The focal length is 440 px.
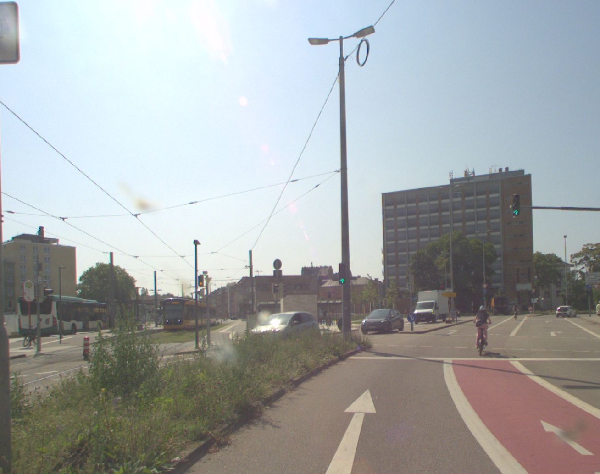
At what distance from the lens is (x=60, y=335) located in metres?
29.5

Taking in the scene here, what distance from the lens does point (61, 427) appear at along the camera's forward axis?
474cm

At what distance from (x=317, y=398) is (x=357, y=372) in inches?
122

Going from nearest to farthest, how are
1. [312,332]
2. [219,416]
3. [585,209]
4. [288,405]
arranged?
1. [219,416]
2. [288,405]
3. [312,332]
4. [585,209]

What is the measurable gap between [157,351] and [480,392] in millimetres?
5579

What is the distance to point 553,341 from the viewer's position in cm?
1793

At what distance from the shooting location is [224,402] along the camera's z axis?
553 cm

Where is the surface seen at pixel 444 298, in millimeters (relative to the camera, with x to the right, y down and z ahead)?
(15347, 6356, 45266)

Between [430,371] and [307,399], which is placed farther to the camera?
[430,371]

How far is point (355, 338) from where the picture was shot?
54.1ft

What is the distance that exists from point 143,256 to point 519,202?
24102mm

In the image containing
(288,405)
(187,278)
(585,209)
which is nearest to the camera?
(288,405)

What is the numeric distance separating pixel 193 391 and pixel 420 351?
10.0m

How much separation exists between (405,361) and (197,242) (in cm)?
1116

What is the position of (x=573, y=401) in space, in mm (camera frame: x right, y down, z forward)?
(4458, 2622, 6561)

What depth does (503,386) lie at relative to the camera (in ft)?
26.4

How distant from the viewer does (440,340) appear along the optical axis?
1986cm

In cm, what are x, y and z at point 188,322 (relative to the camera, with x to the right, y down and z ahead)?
(-1118, 877, 4558)

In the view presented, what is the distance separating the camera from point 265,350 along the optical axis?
10232 millimetres

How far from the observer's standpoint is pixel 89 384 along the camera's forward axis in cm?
618

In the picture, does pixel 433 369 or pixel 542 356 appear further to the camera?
pixel 542 356

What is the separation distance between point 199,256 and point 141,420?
18940mm

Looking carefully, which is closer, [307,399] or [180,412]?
[180,412]
